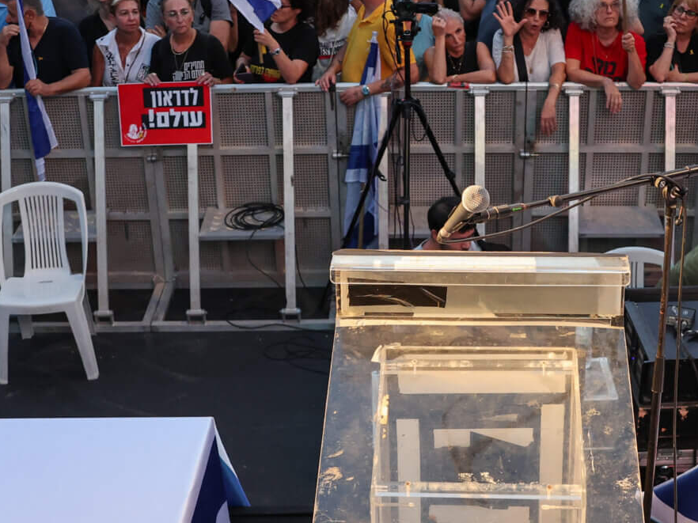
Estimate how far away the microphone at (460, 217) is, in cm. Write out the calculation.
Edge pixels: (437, 233), (489, 194)
Physical size across the view ≈ 19.0 cm
Size in pixels = sqrt((489 - 437)^2 + (233 - 194)^2) = 65 px
Focal length ≈ 1250 px
Depth = focal length * physical size / size in pixels = 1250 * 19.0 / 65 = 365.4 cm
